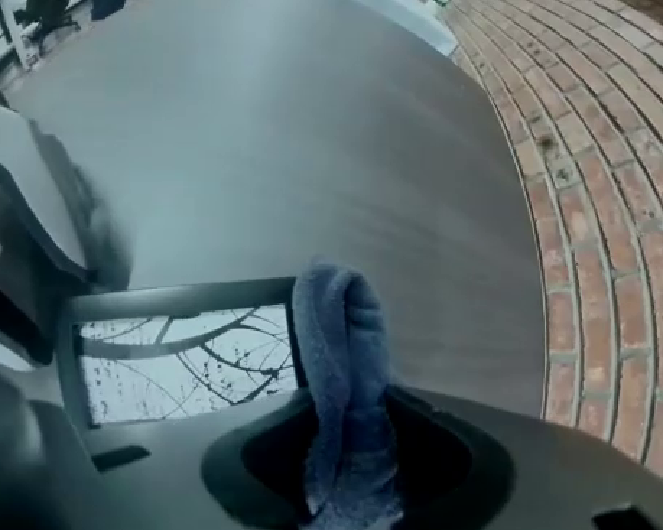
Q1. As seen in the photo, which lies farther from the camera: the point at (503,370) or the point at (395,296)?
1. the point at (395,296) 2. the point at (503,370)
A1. 2.

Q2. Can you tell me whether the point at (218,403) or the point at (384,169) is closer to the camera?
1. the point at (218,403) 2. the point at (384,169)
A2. 1.

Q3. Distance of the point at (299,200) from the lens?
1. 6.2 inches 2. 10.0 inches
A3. 1.

